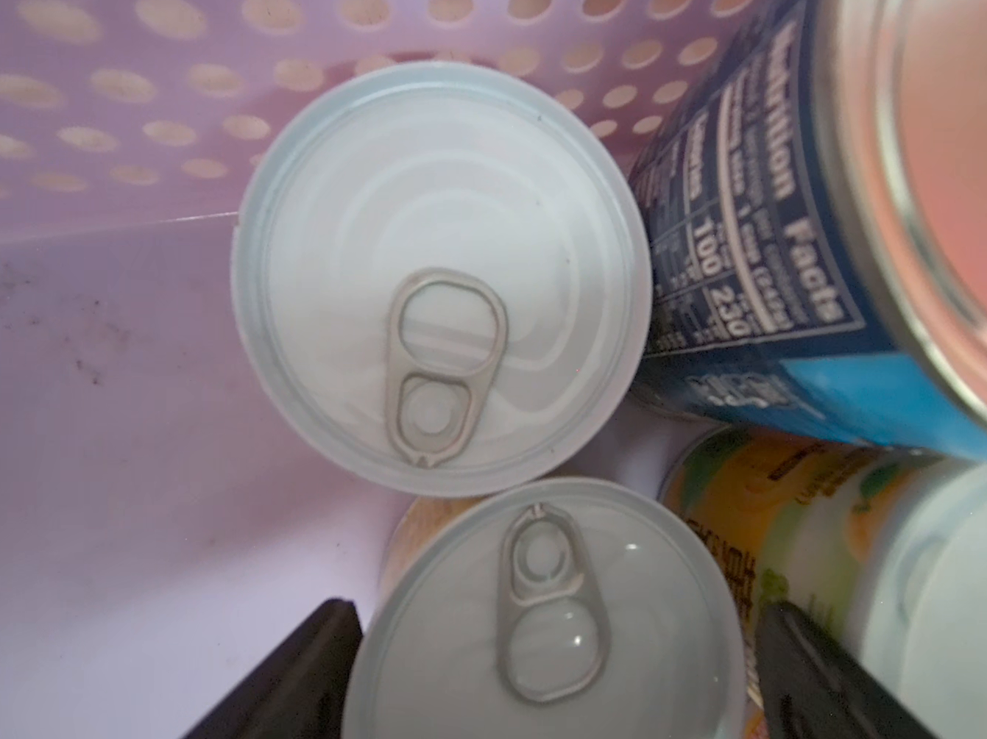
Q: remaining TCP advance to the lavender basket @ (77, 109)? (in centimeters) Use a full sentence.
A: Measured along the approach axis, the fingertips are short of the lavender basket @ (77, 109) by 3.9cm.
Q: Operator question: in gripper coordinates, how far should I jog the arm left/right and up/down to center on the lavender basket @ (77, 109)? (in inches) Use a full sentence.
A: The in-plane displacement from the gripper axis to the lavender basket @ (77, 109) amounts to 3.5in to the left and 3.3in up.
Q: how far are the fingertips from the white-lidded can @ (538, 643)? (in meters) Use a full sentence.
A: The gap from the gripper tips to the white-lidded can @ (538, 643) is around 0.006m.
